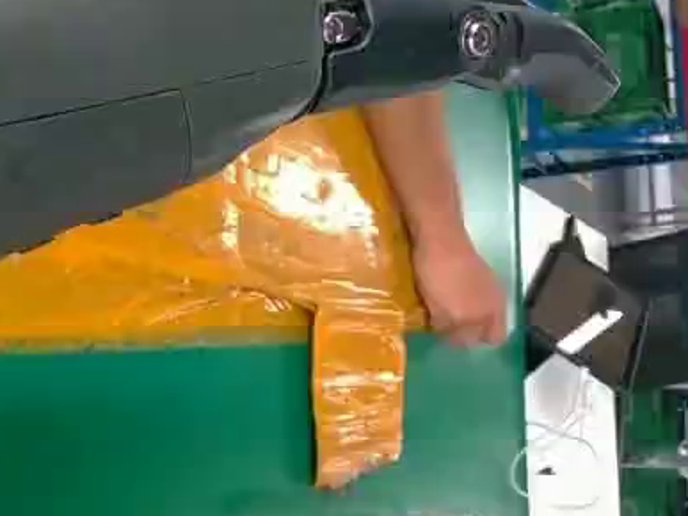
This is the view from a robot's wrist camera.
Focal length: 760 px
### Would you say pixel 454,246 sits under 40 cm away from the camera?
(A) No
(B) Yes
(A) No

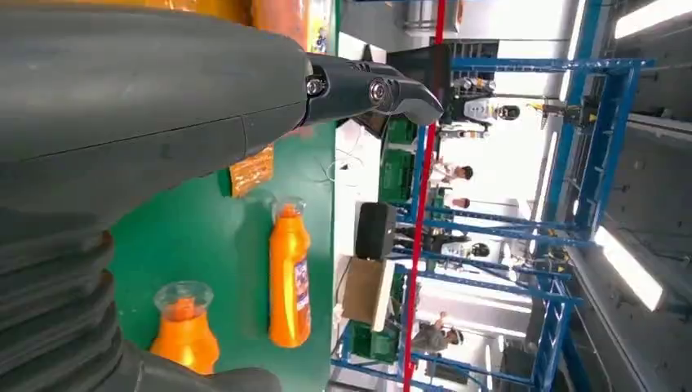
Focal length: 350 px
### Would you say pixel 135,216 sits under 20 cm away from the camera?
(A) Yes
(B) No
(B) No

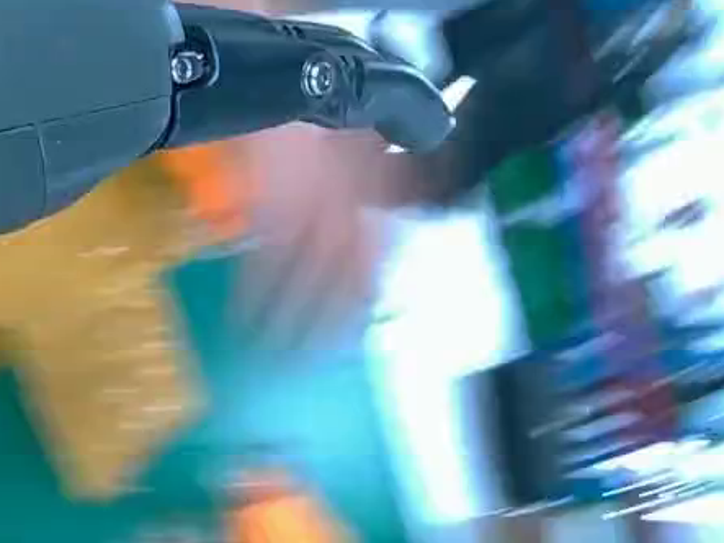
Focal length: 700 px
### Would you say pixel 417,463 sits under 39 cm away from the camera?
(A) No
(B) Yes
(A) No

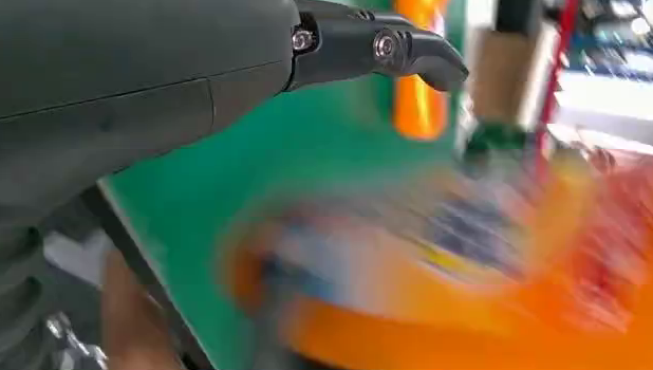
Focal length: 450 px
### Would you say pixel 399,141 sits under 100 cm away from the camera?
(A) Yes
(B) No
(A) Yes

